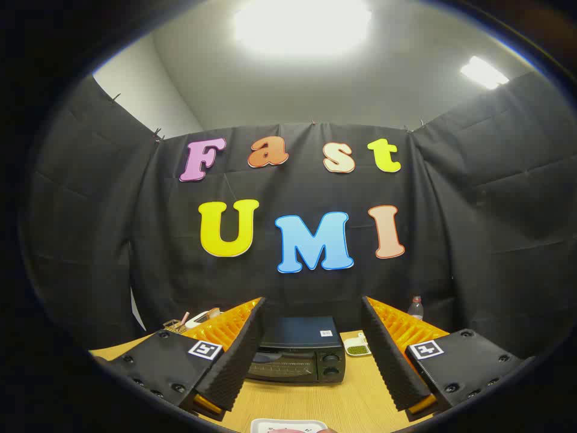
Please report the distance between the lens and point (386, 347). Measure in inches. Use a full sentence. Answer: Looking through the camera, point (386, 347) is about 2.8in away.
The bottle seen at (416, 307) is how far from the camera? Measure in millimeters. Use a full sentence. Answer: The bottle seen at (416, 307) appears at a camera distance of 510mm.
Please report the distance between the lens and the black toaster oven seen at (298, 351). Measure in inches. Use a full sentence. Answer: The black toaster oven seen at (298, 351) sits 13.8in from the camera.
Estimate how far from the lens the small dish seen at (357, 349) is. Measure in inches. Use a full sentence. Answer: Measured from the camera, the small dish seen at (357, 349) is 20.9in away.
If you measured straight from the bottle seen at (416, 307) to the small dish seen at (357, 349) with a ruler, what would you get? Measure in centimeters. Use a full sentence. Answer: Between the bottle seen at (416, 307) and the small dish seen at (357, 349), the distance is 28.1cm.
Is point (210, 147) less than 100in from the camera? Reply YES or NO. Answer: YES
